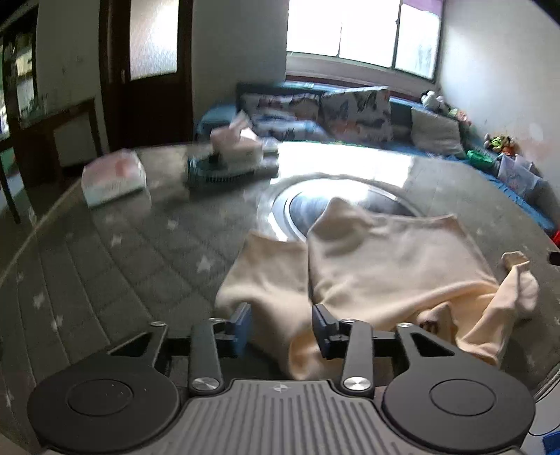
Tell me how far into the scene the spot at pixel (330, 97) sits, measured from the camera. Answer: 181 centimeters
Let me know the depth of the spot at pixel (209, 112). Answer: 151 centimeters
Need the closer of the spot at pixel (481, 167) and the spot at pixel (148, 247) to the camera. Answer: The spot at pixel (148, 247)
